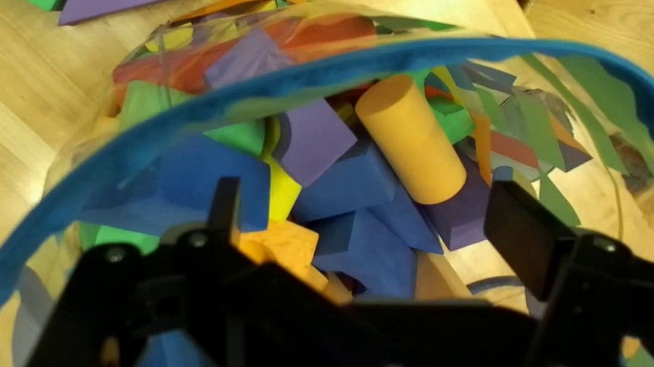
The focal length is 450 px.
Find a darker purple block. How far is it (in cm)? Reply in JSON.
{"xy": [461, 226], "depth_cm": 29.0}
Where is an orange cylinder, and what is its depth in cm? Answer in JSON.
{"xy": [411, 140], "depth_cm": 25.6}
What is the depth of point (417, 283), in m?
0.313
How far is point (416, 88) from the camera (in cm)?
25.4
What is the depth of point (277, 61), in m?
0.211
